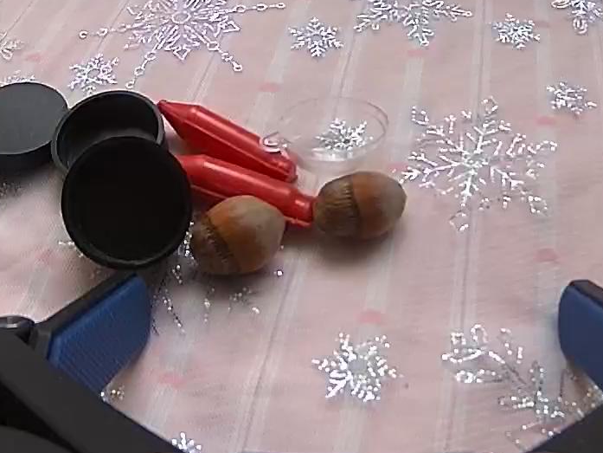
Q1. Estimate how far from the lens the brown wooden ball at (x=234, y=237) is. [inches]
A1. 6.0 inches

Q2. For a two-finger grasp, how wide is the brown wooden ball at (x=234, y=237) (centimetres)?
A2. 2.3 centimetres

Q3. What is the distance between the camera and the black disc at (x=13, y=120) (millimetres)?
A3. 177 millimetres

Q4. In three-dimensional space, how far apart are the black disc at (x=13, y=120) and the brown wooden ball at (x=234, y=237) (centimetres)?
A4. 8.5 centimetres

